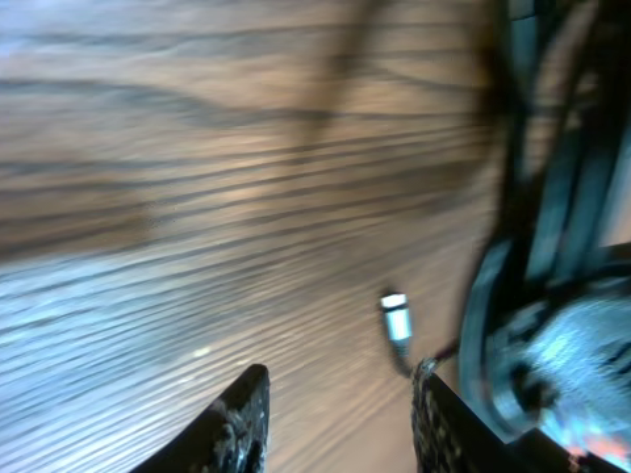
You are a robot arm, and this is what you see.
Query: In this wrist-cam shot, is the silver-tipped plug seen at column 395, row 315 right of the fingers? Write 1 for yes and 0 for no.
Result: 1
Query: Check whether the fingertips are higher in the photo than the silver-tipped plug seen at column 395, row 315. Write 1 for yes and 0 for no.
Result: 0.
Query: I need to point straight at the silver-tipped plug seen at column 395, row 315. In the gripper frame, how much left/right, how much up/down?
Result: 0.9in to the right, then 2.0in down.
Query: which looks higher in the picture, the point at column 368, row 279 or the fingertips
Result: The point at column 368, row 279.
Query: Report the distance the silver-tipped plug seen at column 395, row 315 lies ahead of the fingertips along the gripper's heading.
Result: About 3.8in.
